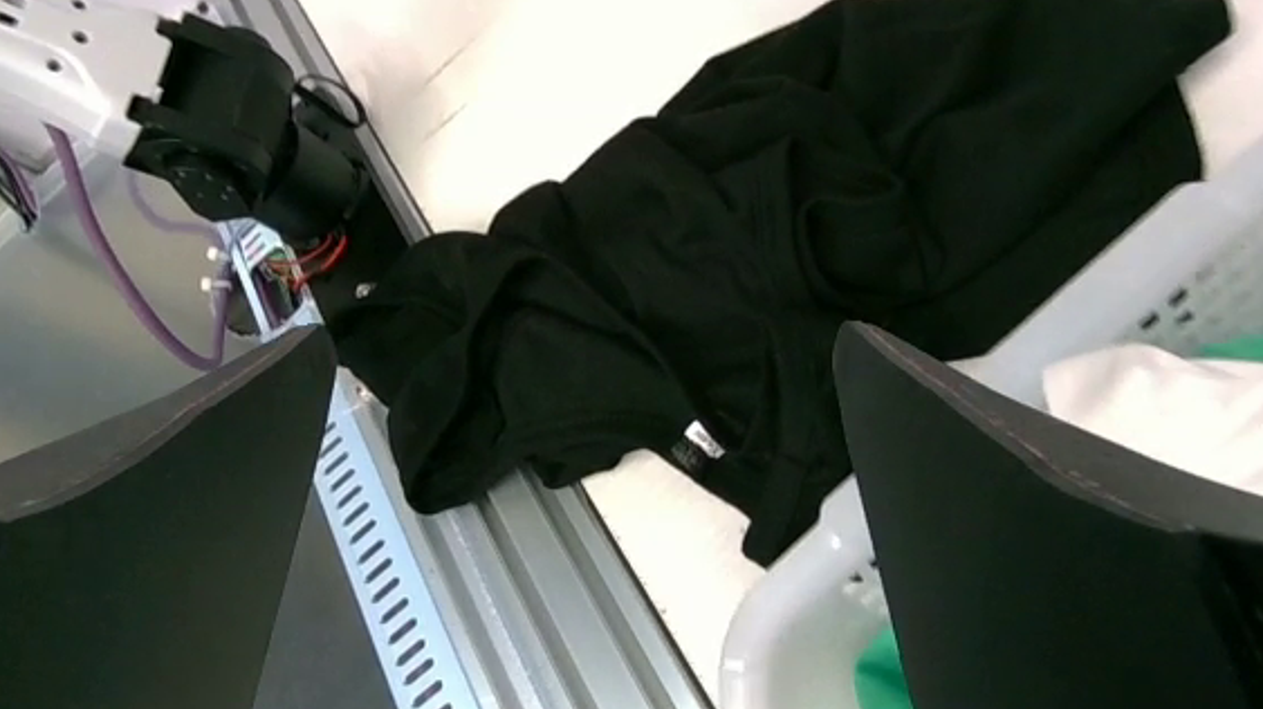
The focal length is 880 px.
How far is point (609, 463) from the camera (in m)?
0.394
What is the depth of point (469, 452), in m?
0.418
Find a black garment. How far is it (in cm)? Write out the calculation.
Location: (907, 162)
Edges: (423, 508), (1226, 8)
Span in the image = sqrt((1226 - 423)^2 + (508 - 8)^2) = 946 px
Real span ≈ 40.3 cm
Distance from the camera = focal length * real span / span in the image = 880 * 40.3 / 946 = 37.5 cm
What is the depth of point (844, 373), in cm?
15.0
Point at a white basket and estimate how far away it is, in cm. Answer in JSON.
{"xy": [1205, 270], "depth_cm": 24.3}
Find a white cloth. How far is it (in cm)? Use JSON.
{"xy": [1221, 420], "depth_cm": 20.1}
